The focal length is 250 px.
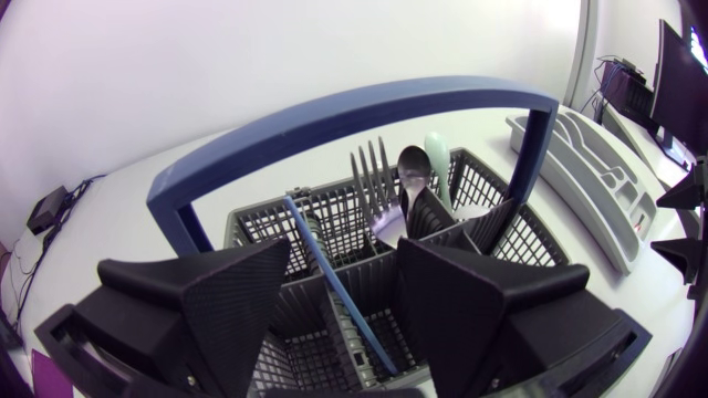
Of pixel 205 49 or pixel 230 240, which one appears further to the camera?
pixel 205 49

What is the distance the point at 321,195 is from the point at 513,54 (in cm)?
89.2

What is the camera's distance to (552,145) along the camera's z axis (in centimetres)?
35.4

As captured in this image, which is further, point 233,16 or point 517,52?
point 517,52

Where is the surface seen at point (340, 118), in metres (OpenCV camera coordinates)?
(-0.001, -0.018, 0.072)

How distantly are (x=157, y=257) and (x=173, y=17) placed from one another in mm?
474

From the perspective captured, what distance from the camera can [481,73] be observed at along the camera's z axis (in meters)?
0.671

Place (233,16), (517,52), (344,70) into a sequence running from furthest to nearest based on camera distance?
(517,52) → (344,70) → (233,16)

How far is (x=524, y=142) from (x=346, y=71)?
0.505m

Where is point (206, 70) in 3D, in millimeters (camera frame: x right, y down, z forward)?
(-305, -245, 459)

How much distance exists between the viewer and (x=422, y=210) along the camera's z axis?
200 mm

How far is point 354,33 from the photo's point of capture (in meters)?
0.512

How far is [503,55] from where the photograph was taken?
2.122 ft

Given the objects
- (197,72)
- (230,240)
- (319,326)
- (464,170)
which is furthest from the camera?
(197,72)

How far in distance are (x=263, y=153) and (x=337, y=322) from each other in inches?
4.48

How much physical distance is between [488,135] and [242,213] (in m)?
0.470

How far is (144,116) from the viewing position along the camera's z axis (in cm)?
45.7

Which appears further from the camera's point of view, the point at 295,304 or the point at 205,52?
the point at 205,52

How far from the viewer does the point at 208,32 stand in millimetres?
410

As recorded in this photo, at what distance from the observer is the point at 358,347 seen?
125 millimetres

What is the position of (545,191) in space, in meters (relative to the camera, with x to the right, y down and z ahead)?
(0.333, 0.019, 0.314)

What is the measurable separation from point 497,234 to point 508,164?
0.251 m

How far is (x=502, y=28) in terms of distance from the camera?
0.578 m
